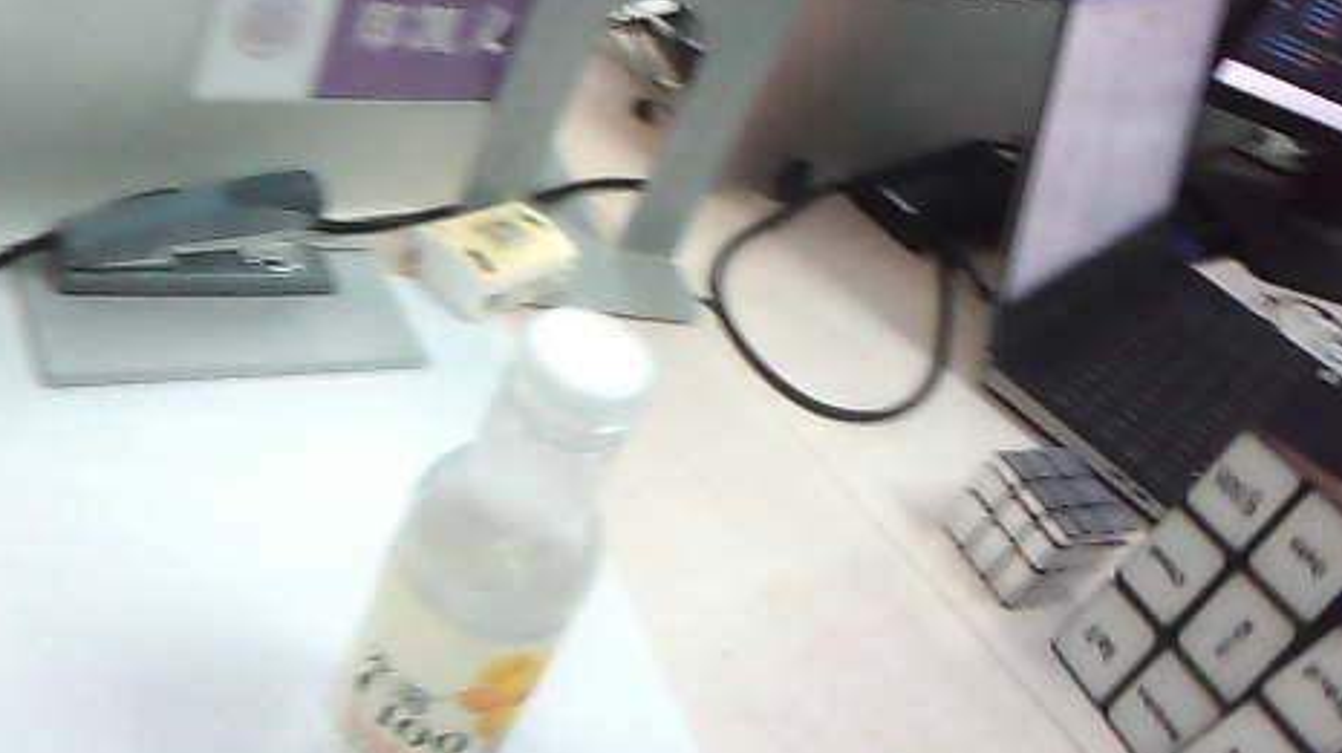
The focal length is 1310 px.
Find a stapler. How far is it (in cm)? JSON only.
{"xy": [220, 238], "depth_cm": 61.7}
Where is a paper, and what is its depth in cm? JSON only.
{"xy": [90, 607], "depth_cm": 47.7}
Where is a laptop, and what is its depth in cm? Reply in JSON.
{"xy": [1129, 356], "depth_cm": 90.9}
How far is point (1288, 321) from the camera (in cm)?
110.5
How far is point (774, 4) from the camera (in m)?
0.713
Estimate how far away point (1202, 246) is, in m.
1.202
